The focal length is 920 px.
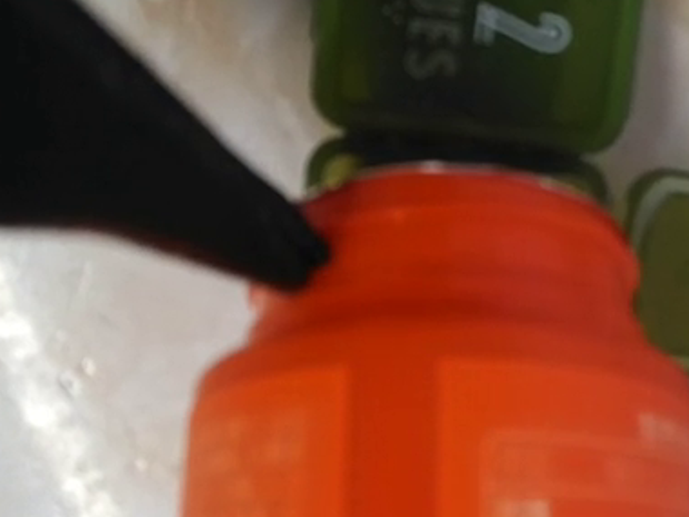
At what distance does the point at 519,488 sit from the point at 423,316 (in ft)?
0.05

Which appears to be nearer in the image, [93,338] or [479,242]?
[479,242]

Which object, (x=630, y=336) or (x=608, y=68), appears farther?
(x=608, y=68)

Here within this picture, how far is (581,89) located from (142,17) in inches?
2.53

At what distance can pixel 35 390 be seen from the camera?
14.5 cm

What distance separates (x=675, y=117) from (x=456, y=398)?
0.09 m

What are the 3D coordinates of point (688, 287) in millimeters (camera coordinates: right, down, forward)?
(47, 4, 121)

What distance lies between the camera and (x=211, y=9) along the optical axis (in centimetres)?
13.2

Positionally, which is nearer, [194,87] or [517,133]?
[517,133]

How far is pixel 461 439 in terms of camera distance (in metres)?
0.07

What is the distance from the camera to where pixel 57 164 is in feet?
0.16

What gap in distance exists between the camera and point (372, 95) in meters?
0.11

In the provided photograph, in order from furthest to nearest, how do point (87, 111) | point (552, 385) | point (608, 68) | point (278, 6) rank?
point (278, 6) → point (608, 68) → point (552, 385) → point (87, 111)

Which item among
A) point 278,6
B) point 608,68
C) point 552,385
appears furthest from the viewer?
point 278,6

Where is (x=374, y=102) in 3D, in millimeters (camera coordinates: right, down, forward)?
(4, -19, 111)

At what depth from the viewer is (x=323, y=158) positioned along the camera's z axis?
11.5cm

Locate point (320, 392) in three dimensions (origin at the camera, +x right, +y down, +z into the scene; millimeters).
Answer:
(-2, 10, 71)

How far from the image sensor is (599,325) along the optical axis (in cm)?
7.7

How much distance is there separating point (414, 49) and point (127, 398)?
0.07 metres

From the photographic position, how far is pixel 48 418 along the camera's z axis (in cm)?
14.6

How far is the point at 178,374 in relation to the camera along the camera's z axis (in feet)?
0.47

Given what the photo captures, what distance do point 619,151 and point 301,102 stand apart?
0.160 ft
